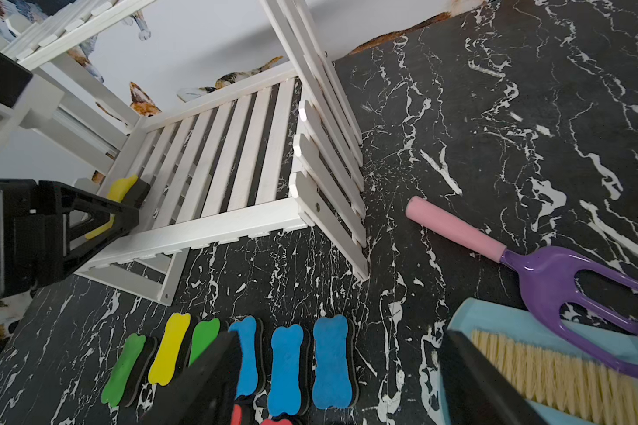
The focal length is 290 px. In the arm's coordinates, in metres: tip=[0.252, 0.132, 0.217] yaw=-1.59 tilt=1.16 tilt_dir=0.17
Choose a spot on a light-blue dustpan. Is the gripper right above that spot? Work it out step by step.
Light-blue dustpan: pixel (486, 316)
Where the gripper would land: (443, 396)
Gap right in the picture ≈ 0.048 m
Gap up in the picture ≈ 0.055 m
Picture right, in the arm's axes = (cos(yaw), sin(yaw)) = (cos(-1.59), sin(-1.59)) = (-0.019, -1.000)
Picture up, in the arm's axes = (-sin(yaw), cos(yaw)) = (1.000, -0.019)
Move = gap right × picture right + gap up × picture up = 0.048 × (-0.019, -1.000) + 0.055 × (1.000, -0.019) = (0.054, -0.049) m
New position = tip + move = (0.252, 0.132) + (0.054, -0.049) = (0.306, 0.083) m
Length of the move = √(0.054² + (-0.049)²) = 0.073 m
Lined up (within 0.02 m)? 0.073 ≥ 0.02, so no
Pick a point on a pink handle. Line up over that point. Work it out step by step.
Pink handle: pixel (421, 210)
Where the gripper would land: (443, 396)
Gap right in the picture ≈ 0.011 m (measured parallel to the ground, though from here the point appears left of the landing spot)
Gap up in the picture ≈ 0.153 m
Picture right, in the arm's axes = (cos(yaw), sin(yaw)) = (cos(-1.59), sin(-1.59)) = (-0.019, -1.000)
Picture up, in the arm's axes = (-sin(yaw), cos(yaw)) = (1.000, -0.019)
Move = gap right × picture right + gap up × picture up = 0.011 × (-0.019, -1.000) + 0.153 × (1.000, -0.019) = (0.153, -0.014) m
New position = tip + move = (0.252, 0.132) + (0.153, -0.014) = (0.405, 0.118) m
Length of the move = √(0.153² + (-0.014)²) = 0.154 m
Already lined up (within 0.02 m)? 0.154 ≥ 0.02, so no
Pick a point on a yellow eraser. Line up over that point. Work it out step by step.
Yellow eraser: pixel (162, 368)
Where the gripper would land: (443, 396)
Gap right in the picture ≈ -0.313 m
Gap up in the picture ≈ 0.028 m
Picture right, in the arm's axes = (cos(yaw), sin(yaw)) = (cos(-1.59), sin(-1.59)) = (-0.019, -1.000)
Picture up, in the arm's axes = (-sin(yaw), cos(yaw)) = (1.000, -0.019)
Move = gap right × picture right + gap up × picture up = -0.313 × (-0.019, -1.000) + 0.028 × (1.000, -0.019) = (0.034, 0.312) m
New position = tip + move = (0.252, 0.132) + (0.034, 0.312) = (0.286, 0.444) m
Length of the move = √(0.034² + 0.312²) = 0.314 m
Already lined up (within 0.02 m)? 0.314 ≥ 0.02, so no
